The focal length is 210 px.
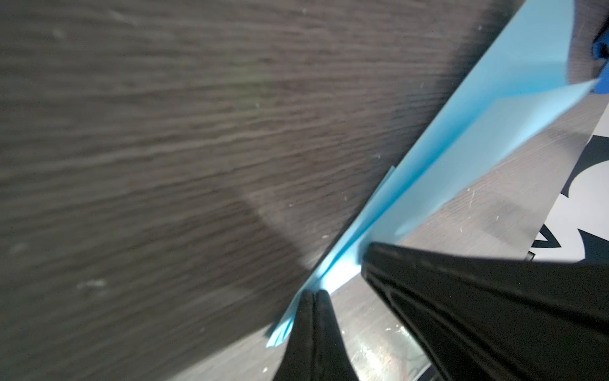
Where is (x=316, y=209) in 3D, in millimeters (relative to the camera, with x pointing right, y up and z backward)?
(2, -9, -81)

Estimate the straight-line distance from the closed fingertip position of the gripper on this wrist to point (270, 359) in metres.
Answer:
0.03

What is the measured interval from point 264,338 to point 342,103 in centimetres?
9.5

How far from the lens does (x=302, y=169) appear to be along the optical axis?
70 mm

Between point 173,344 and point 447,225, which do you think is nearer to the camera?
point 173,344

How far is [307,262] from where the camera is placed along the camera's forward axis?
0.09 metres

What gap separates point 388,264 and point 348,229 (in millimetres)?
21

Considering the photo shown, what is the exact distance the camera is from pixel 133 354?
6.2 cm

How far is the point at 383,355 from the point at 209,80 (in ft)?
0.75

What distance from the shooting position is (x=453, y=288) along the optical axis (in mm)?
65

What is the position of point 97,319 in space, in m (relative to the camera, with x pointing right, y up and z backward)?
(-0.054, -0.033, -0.054)

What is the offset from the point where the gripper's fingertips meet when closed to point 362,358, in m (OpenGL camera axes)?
(0.039, -0.074, -0.067)

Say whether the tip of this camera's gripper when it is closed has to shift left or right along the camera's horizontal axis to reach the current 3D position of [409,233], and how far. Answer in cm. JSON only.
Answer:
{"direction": "right", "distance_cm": 5.9}

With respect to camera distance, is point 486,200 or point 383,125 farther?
point 486,200

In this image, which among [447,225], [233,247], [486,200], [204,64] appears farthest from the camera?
[486,200]

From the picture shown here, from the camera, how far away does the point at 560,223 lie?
1.448 feet

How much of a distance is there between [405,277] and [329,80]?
0.219 ft

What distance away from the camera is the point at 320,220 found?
0.275ft

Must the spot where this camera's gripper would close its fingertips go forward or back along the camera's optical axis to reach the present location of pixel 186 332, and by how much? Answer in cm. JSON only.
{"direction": "back", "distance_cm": 2.5}

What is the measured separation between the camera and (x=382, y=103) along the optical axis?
7.8 cm

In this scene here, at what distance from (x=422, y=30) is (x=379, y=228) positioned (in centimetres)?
7.8

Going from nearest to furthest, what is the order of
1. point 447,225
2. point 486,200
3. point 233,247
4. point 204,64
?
point 204,64 < point 233,247 < point 447,225 < point 486,200

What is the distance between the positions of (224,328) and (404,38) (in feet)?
0.38

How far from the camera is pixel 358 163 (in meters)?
0.08

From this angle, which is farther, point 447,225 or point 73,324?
point 447,225

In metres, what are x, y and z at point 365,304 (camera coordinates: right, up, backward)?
(0.034, -0.070, -0.131)

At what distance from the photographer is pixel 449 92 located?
9.6 cm
